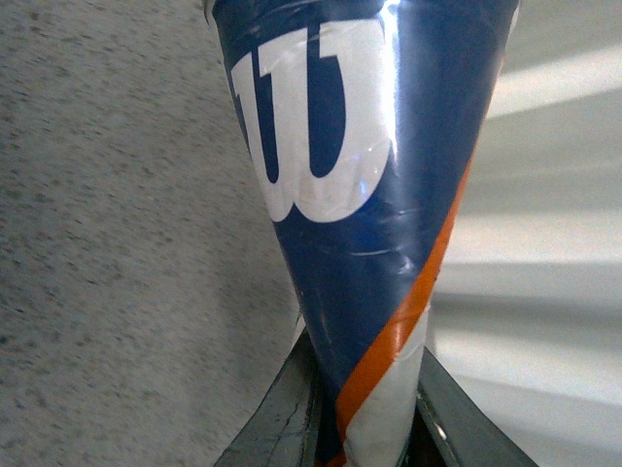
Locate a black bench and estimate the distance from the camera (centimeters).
Black bench not found

